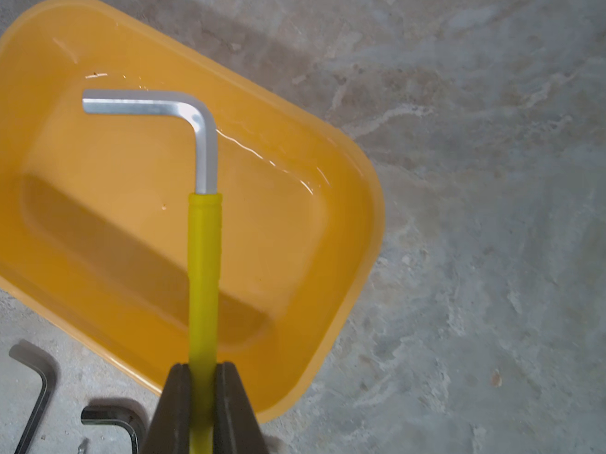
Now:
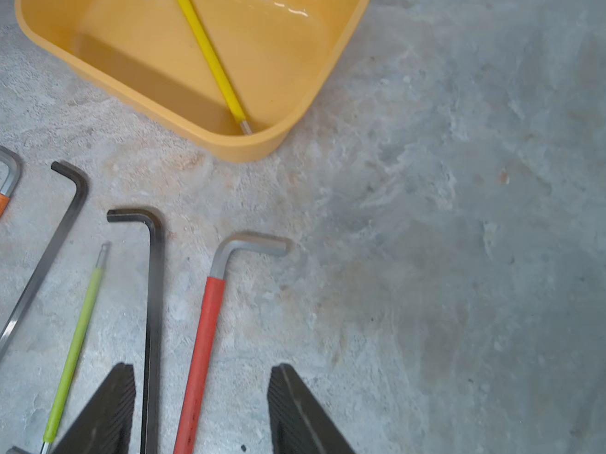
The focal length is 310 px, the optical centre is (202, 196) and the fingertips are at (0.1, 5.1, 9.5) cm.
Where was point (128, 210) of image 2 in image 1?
[105, 410]
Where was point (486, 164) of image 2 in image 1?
[480, 363]
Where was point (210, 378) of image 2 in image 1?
out of view
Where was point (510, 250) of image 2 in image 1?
out of view
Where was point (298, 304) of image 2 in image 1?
out of view
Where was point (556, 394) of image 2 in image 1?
out of view
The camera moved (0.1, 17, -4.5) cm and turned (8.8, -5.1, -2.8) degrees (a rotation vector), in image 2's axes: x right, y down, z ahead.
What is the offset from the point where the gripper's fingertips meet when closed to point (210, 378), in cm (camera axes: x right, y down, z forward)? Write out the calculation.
Same point in image 1: out of view, so can't triangulate
Depth by eye ≈ 22.6 cm
Right of the camera ≈ 0.6 cm
Down from the camera ≈ 12.3 cm
From the fingertips = (right, down, depth) − fingertips = (0.6, 12.3, 22.6) − (0.1, 5.1, 9.5) = (0.5, 7.2, 13.1) cm
If I closed now, would that point be between the fingertips? no
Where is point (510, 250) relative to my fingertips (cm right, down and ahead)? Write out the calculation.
Same point in image 1: out of view, so can't triangulate
Depth by eye ≈ 20.9 cm
Right of the camera ≈ 20.8 cm
Down from the camera ≈ 3.3 cm
From the fingertips = (right, down, depth) − fingertips = (20.8, 3.3, 20.9) − (0.1, 5.1, 9.5) = (20.7, -1.8, 11.4) cm
If I closed now, would that point be between the fingertips? no
